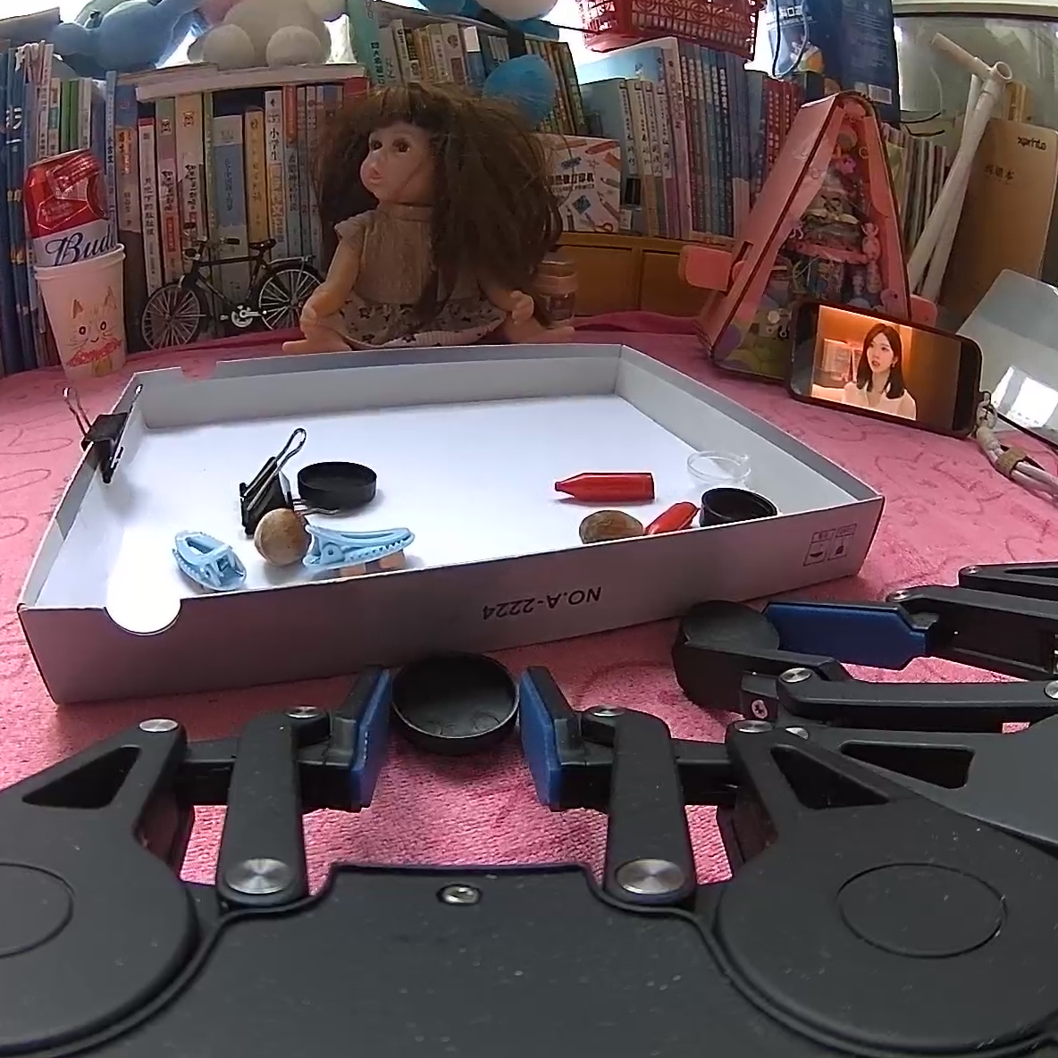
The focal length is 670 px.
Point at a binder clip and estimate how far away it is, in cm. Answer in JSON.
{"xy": [252, 493], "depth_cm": 25.8}
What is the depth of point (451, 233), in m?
0.462
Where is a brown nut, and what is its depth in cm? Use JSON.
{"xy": [282, 537], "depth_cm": 22.0}
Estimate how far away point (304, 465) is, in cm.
30.8
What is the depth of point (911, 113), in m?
0.610
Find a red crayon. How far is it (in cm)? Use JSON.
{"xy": [595, 485], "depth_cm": 28.5}
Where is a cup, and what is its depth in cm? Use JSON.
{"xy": [84, 303], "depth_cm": 42.8}
